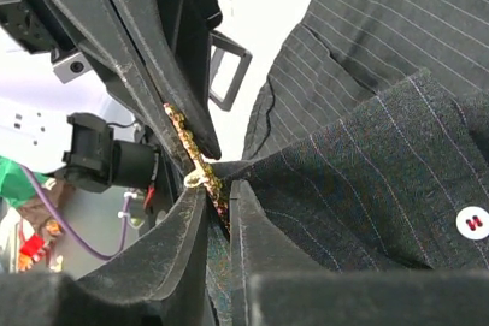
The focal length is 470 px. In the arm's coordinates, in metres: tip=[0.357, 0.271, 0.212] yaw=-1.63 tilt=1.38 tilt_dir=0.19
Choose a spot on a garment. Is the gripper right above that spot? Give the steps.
Garment: pixel (431, 92)
Spot straight below the gripper: (357, 213)
Error right in the image ≈ 0.035 m
Error up in the image ≈ 0.042 m
Image right, in the arm's axes = (cos(yaw), sin(yaw)) = (cos(-1.63), sin(-1.63)) = (-0.059, -0.998)
Image up, in the arm's axes = (-sin(yaw), cos(yaw)) = (0.998, -0.059)
Move = error right · image right + error up · image up = 0.035 · (-0.059, -0.998) + 0.042 · (0.998, -0.059) = (0.040, -0.037) m
New position = tip + move = (0.357, 0.271) + (0.040, -0.037) = (0.397, 0.234) m
Distance to move = √(0.040² + (-0.037)²) = 0.054 m
Lined up (within 0.02 m)? 0.054 ≥ 0.02, so no
